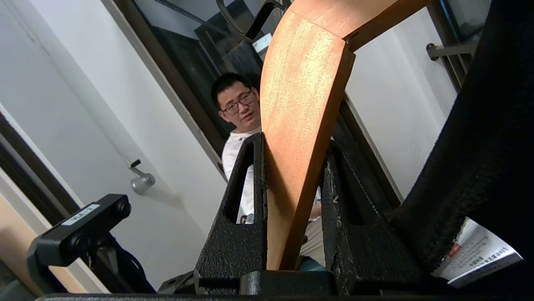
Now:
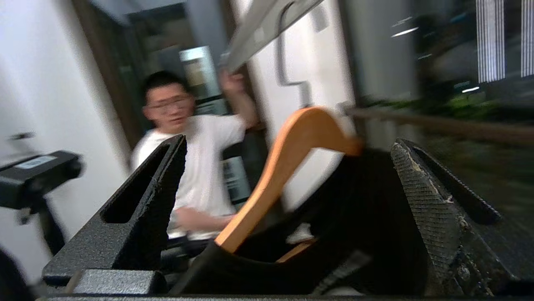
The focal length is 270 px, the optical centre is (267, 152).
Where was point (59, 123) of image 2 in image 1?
[159, 145]
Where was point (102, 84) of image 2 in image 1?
[181, 101]
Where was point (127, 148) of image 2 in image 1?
[215, 154]
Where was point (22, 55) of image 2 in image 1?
[120, 96]
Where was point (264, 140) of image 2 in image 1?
[343, 114]
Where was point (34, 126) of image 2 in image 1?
[139, 153]
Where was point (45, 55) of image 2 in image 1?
[134, 91]
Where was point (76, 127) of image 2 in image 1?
[172, 145]
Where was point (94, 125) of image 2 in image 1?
[185, 140]
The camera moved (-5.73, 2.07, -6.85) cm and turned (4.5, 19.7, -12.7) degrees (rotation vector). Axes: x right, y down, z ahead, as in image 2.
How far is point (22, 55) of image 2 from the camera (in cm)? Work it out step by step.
Match in image 1: (120, 96)
Lens distortion: small
Corrected for the turn = (120, 96) rotated by (-4.5, -19.7, 12.7) degrees = (-8, 53)
Shift in x = -8 - 22 = -30 px
Pixels from centre = -8 - 267 = -275 px
Depth = (focal length * move right - pixels from centre * move ahead) / shift = (270 * (-5.73) - (-275) * (-6.85)) / (-30) = (-1547.1 - 1883.75) / (-30) = -3430.85 / (-30) = 114.4 cm
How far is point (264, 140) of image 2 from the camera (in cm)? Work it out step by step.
Match in image 1: (343, 114)
Lens distortion: small
Corrected for the turn = (343, 114) rotated by (-4.5, -19.7, 12.7) degrees = (253, 143)
Shift in x = 253 - 264 = -11 px
Pixels from centre = 253 - 267 = -14 px
Depth = (focal length * move right - pixels from centre * move ahead) / shift = (270 * (-5.73) - (-14) * (-6.85)) / (-11) = (-1547.1 - 95.9) / (-11) = -1643 / (-11) = 149.4 cm
